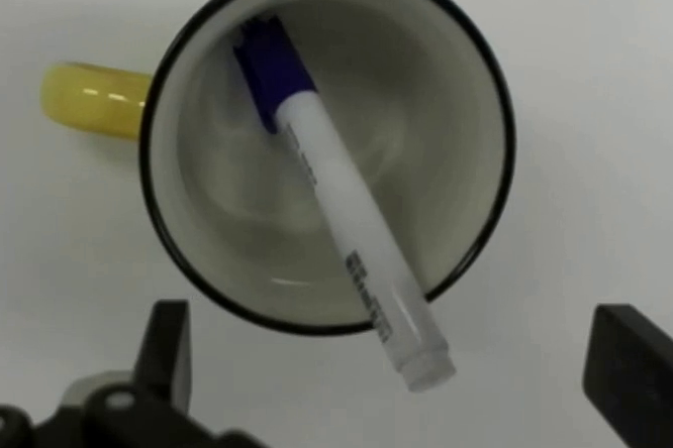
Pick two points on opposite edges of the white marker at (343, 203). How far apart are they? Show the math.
Physical size ≈ 1.4 cm
Edges: (322, 215), (369, 190)
Size in pixels = sqrt((369 - 322)^2 + (215 - 190)^2) = 53 px
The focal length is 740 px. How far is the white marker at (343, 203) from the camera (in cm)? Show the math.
Distance = focal length * physical size / size in pixels = 740 * 1.4 / 53 = 19.5 cm
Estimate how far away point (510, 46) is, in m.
0.265
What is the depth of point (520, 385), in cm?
30.4
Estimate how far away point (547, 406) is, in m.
0.307
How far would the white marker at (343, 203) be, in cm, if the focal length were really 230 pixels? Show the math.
Distance = focal length * physical size / size in pixels = 230 * 1.4 / 53 = 6.1 cm
